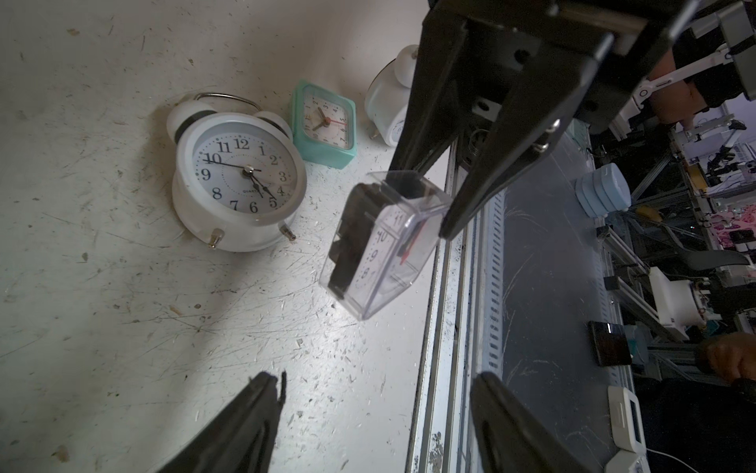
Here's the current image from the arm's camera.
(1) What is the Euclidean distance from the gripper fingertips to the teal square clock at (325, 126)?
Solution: It measures 0.219 m.
